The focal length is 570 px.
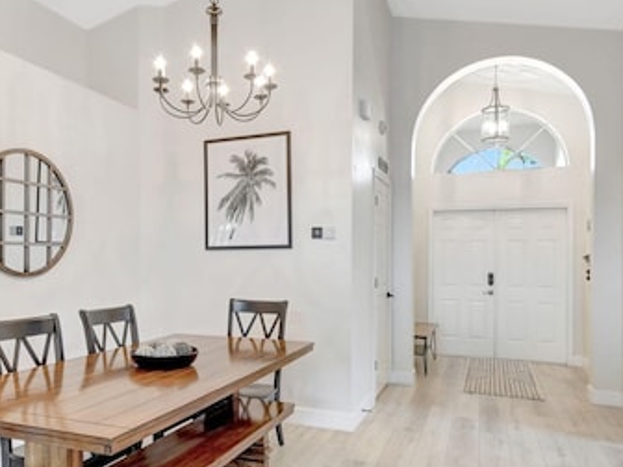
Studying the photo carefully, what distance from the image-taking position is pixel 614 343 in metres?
5.08

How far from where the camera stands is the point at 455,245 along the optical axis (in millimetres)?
7317

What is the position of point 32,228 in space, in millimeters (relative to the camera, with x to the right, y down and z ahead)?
(-1740, -28, 3400)

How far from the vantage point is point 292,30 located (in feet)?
14.3

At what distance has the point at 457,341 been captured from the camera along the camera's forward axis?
7.30 m

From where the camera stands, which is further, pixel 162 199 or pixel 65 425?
pixel 162 199

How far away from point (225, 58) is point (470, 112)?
3756mm

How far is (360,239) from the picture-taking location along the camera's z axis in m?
4.33

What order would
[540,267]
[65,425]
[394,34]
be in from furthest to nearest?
1. [540,267]
2. [394,34]
3. [65,425]

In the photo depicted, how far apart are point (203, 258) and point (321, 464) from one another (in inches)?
72.9

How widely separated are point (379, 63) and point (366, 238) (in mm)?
1638

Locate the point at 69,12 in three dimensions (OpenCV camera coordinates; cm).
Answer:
(-201, -184, 461)

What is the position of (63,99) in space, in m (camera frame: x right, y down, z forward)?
(-1.66, -0.90, 3.69)

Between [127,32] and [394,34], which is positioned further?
[394,34]

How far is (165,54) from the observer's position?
4.72 metres

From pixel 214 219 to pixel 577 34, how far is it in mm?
3549

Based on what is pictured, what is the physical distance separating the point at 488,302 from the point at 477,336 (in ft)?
1.42

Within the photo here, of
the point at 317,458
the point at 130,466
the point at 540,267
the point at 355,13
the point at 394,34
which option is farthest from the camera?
the point at 540,267

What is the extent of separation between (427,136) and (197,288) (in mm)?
4037

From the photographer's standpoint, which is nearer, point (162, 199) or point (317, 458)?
point (317, 458)

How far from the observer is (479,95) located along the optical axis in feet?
23.6

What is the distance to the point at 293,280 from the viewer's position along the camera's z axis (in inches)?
167

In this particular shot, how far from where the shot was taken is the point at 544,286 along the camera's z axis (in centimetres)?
699
